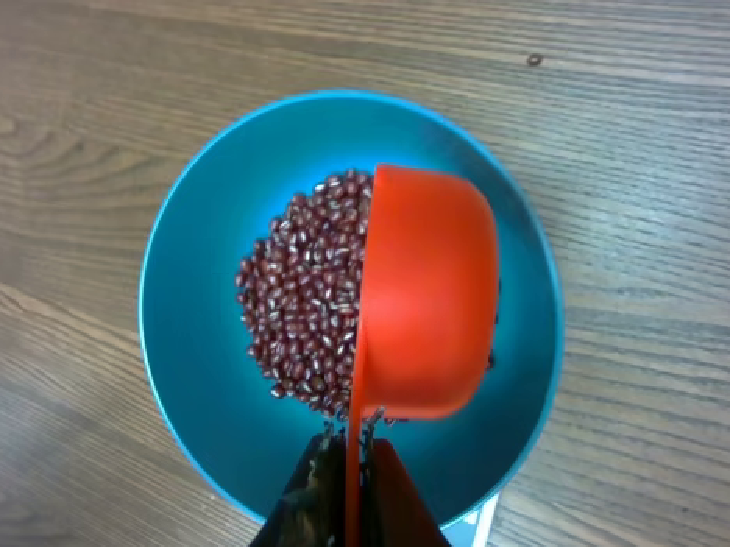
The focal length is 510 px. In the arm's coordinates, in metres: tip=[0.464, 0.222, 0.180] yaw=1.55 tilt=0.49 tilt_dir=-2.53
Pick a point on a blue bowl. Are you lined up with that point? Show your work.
Blue bowl: pixel (322, 133)
Where the gripper would land: (390, 429)
Offset right in the image ≈ -0.052 m
Offset up in the image ≈ 0.091 m
Image right, in the arm's axes = (cos(yaw), sin(yaw)) = (cos(1.55), sin(1.55)) = (0.021, 1.000)
Image up, in the arm's axes = (-sin(yaw), cos(yaw)) = (-1.000, 0.021)
Move = offset right × image right + offset up × image up = -0.052 × (0.021, 1.000) + 0.091 × (-1.000, 0.021) = (-0.092, -0.050) m
Goal = tip + move = (0.464, 0.222) + (-0.092, -0.050) = (0.372, 0.172) m
Length of the move = √((-0.092)² + (-0.050)²) = 0.105 m
Lined up (within 0.02 m)? 0.105 ≥ 0.02, so no
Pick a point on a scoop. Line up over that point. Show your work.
Scoop: pixel (432, 257)
Where the gripper would land: (390, 429)
Offset right in the image ≈ 0.011 m
Offset up in the image ≈ 0.039 m
Image right, in the arm's axes = (cos(yaw), sin(yaw)) = (cos(1.55), sin(1.55)) = (0.021, 1.000)
Image up, in the arm's axes = (-sin(yaw), cos(yaw)) = (-1.000, 0.021)
Move = offset right × image right + offset up × image up = 0.011 × (0.021, 1.000) + 0.039 × (-1.000, 0.021) = (-0.039, 0.012) m
Goal = tip + move = (0.464, 0.222) + (-0.039, 0.012) = (0.425, 0.234) m
Length of the move = √((-0.039)² + 0.012²) = 0.041 m
Lined up already (within 0.02 m)? 0.041 ≥ 0.02, so no
